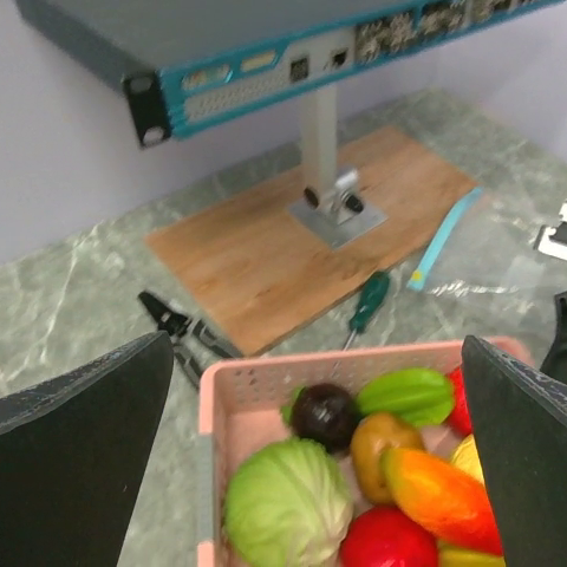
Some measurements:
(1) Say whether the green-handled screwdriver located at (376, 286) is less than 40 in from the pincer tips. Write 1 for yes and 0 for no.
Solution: 1
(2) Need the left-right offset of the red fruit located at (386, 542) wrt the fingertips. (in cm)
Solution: Right 4.3 cm
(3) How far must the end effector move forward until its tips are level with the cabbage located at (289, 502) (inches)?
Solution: About 1.2 in
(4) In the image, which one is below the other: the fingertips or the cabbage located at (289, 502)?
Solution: The cabbage located at (289, 502)
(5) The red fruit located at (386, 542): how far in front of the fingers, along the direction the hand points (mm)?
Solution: About 7 mm
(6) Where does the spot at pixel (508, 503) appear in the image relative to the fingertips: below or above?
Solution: Below
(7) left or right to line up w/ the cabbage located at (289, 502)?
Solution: Left
